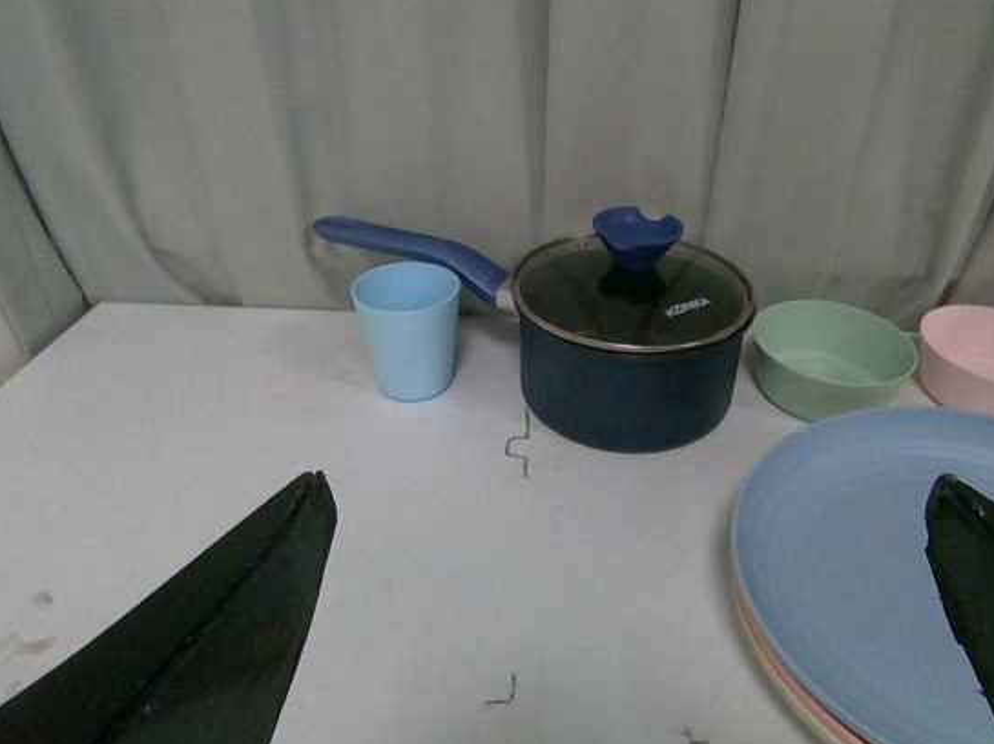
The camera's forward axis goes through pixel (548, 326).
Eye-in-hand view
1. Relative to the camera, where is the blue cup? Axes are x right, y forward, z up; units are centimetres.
[-9.5, 51.0, -1.9]
